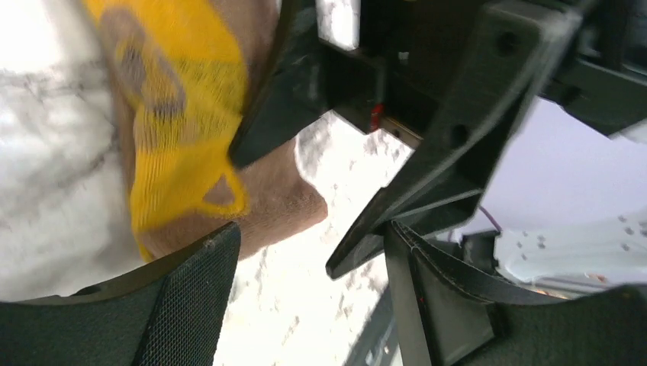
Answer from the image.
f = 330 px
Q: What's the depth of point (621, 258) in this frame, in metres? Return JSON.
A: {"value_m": 0.353}
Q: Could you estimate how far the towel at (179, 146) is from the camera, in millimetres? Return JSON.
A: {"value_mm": 161}
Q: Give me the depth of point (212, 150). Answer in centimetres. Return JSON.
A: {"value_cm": 18.2}
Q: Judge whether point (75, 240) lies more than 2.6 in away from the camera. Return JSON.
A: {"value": true}
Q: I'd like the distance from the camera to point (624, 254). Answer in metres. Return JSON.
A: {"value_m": 0.350}
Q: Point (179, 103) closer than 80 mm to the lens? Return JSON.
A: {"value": false}
